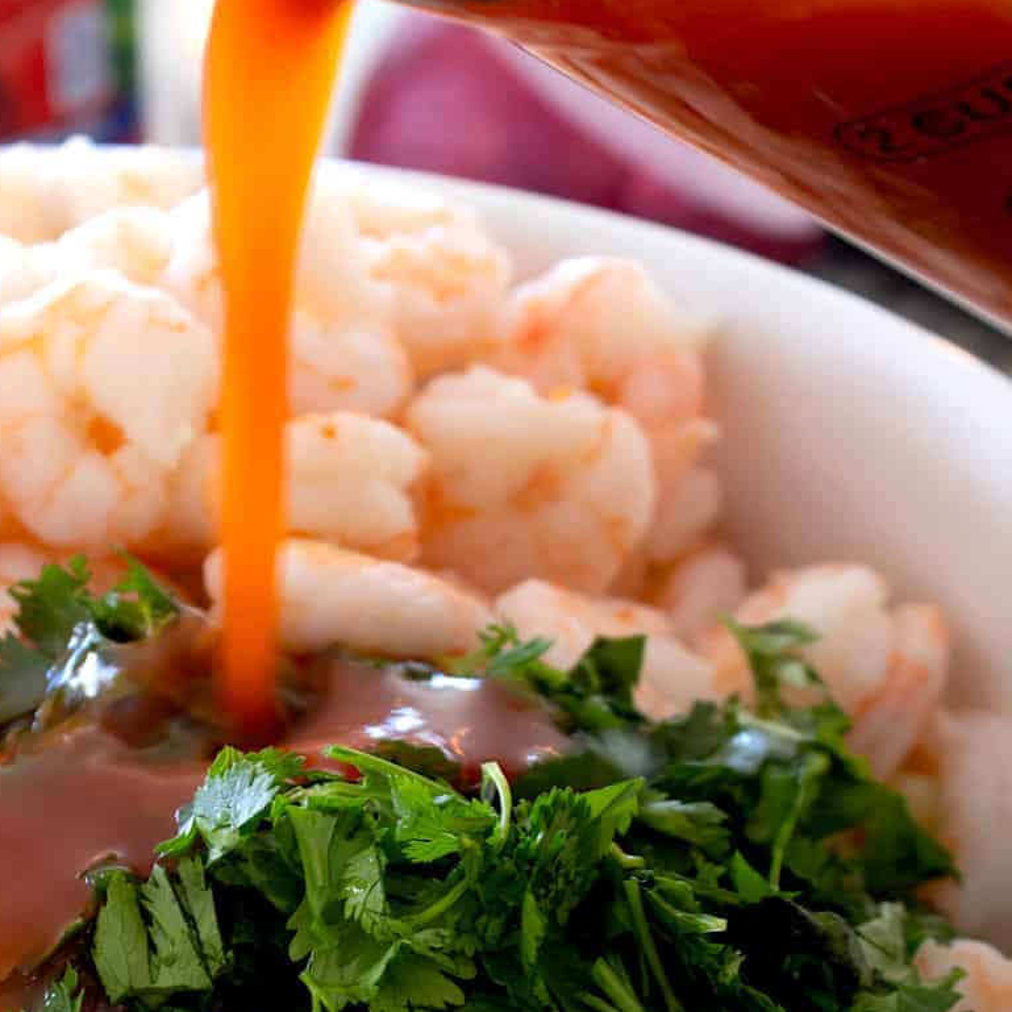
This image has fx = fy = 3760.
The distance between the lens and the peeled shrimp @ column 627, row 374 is 0.443 m.
